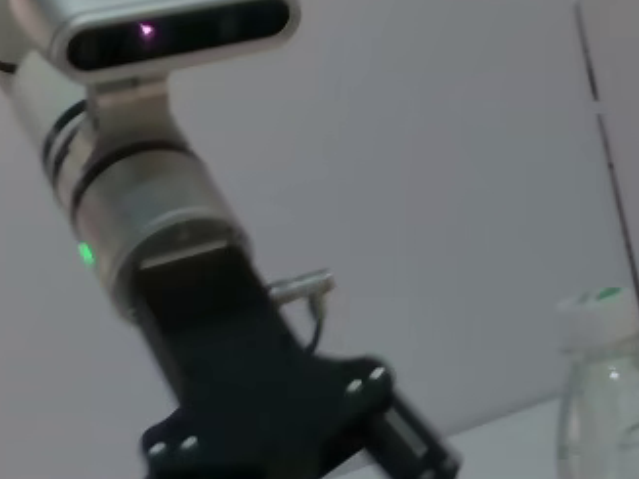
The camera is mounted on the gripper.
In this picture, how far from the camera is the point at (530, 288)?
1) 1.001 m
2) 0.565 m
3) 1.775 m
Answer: 1)
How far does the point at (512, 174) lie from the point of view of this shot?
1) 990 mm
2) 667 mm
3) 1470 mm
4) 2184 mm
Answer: 1)
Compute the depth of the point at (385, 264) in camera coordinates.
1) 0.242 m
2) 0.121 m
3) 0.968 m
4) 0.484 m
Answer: 3)
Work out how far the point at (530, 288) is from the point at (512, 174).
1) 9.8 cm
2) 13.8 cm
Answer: 1)
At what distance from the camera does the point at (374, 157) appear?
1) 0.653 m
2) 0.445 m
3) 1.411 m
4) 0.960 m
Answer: 4)
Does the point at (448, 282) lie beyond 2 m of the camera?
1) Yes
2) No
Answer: 2)
